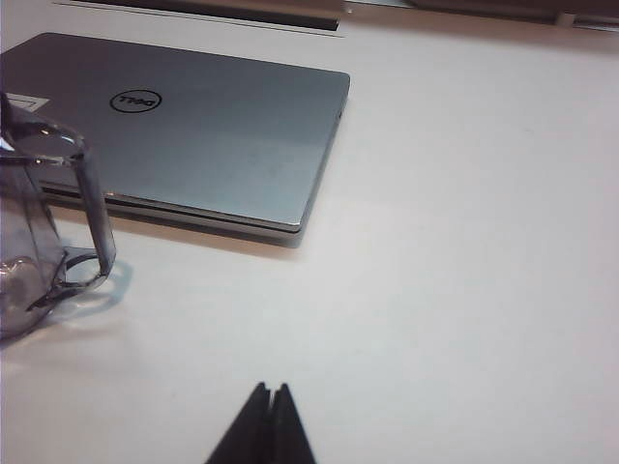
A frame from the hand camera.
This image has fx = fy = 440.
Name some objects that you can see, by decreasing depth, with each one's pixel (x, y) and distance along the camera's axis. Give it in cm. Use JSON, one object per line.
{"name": "gray Dell laptop", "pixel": [213, 141], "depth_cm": 32.2}
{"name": "clear glass mug", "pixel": [34, 264], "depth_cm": 20.5}

